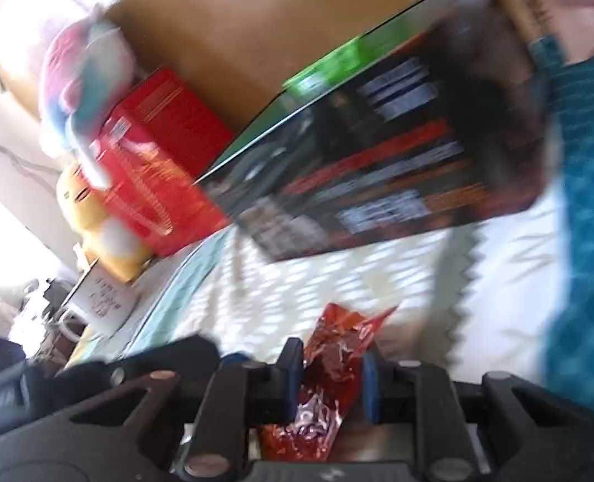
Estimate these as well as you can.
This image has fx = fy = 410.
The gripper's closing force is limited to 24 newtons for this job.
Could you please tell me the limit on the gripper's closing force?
24 newtons
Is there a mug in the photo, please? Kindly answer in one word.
Yes
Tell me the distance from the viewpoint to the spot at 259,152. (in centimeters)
19.6
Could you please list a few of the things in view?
Shiny wrapper, dark box, mug, plush toys, red bag
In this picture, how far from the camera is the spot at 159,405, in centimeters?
7.4
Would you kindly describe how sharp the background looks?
Blurry and soft
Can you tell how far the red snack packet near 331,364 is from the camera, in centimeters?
12.5
